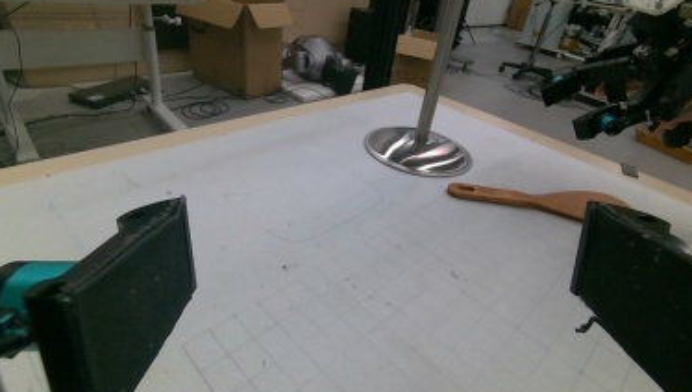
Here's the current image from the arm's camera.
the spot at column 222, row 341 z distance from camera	10.5 inches
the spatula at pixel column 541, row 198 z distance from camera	18.5 inches
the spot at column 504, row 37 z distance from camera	181.9 inches
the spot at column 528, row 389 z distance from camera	10.5 inches
